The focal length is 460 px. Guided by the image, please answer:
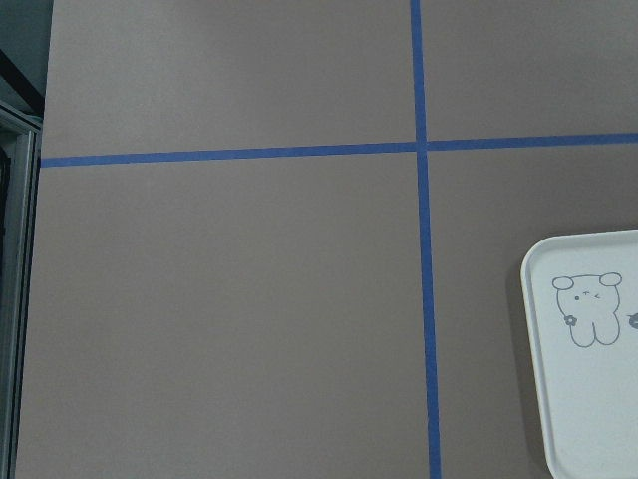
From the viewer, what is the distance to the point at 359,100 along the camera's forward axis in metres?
0.462

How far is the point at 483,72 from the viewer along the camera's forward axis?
0.454 meters

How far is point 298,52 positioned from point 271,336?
287 millimetres

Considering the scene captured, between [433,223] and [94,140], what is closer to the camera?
[433,223]

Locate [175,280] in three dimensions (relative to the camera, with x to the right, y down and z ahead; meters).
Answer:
(-0.141, 0.038, 0.454)

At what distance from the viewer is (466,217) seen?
1.427 ft

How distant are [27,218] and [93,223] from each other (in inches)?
7.16

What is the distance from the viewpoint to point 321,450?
41.7 centimetres

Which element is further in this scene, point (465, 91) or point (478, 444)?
point (465, 91)

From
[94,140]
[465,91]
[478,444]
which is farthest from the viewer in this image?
[94,140]

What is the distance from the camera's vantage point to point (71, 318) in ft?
1.502

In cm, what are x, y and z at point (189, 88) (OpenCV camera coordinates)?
(-13.5, -16.0, 48.2)

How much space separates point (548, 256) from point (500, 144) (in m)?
0.114

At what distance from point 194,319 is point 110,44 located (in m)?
0.312

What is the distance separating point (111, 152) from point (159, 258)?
12.6cm

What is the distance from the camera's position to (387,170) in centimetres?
44.9

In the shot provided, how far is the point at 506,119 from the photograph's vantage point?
0.445 meters

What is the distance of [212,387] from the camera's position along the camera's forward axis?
43.5cm

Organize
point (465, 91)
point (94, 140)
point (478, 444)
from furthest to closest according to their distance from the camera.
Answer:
point (94, 140) → point (465, 91) → point (478, 444)

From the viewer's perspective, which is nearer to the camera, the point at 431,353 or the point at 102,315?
the point at 431,353

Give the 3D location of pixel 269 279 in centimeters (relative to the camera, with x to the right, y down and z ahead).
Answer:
(-4.8, 3.6, 44.5)

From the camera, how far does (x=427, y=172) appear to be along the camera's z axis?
445 millimetres

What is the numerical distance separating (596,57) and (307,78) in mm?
281
